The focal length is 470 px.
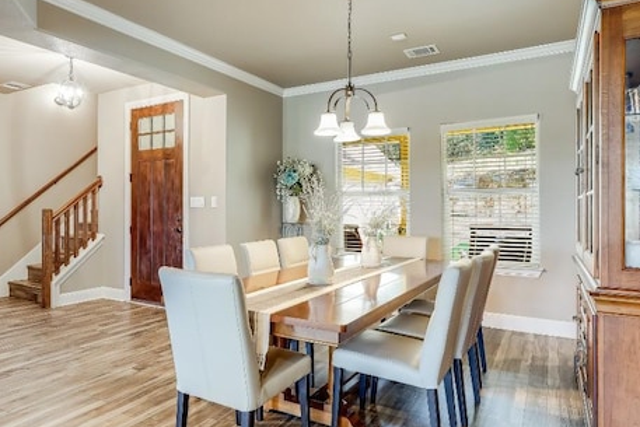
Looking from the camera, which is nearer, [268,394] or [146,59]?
[268,394]

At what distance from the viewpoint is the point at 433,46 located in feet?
14.9

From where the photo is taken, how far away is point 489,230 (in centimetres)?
497

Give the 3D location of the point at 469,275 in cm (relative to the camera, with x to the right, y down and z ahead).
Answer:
(70, 29, 235)

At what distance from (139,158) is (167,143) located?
0.50m

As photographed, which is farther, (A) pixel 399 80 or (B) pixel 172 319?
(A) pixel 399 80

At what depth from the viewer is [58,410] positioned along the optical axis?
2.65 m

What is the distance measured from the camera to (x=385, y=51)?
4611 millimetres

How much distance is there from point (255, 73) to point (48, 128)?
3399 mm

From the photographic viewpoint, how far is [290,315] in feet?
6.83

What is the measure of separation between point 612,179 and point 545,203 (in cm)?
269

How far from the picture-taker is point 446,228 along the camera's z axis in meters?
5.14

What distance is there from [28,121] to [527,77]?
617 centimetres

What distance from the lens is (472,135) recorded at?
5016mm

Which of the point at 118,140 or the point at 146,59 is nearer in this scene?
the point at 146,59

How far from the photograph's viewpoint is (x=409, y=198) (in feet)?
17.4

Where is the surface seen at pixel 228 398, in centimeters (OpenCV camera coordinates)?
(-38, 77, 195)

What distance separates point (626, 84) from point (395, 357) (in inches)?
61.6

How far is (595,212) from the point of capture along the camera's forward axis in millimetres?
2387

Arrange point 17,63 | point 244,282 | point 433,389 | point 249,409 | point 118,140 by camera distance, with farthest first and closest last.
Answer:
1. point 118,140
2. point 17,63
3. point 244,282
4. point 433,389
5. point 249,409

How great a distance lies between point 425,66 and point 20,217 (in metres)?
5.54

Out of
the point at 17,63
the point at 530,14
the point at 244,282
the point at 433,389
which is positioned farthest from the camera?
the point at 17,63

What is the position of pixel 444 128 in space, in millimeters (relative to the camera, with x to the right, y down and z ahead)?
(1281, -893, 5110)
